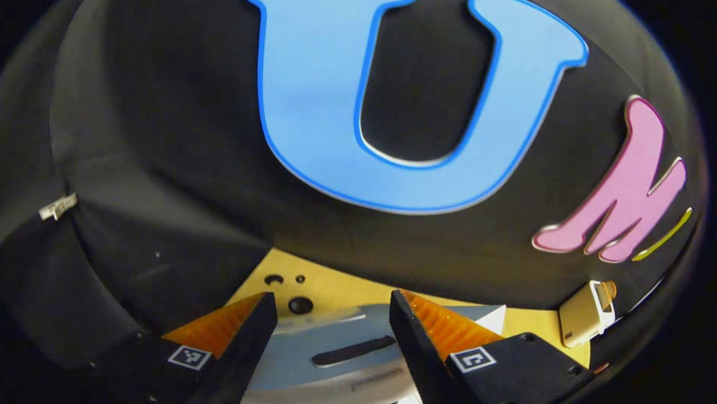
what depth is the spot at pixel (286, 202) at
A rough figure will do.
Approx. 36 cm
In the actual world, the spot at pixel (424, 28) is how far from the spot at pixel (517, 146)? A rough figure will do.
Approx. 16 cm
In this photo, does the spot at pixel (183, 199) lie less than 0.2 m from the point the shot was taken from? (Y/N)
N
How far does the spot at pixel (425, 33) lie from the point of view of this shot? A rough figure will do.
Approx. 16 cm
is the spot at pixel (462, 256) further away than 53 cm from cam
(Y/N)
N
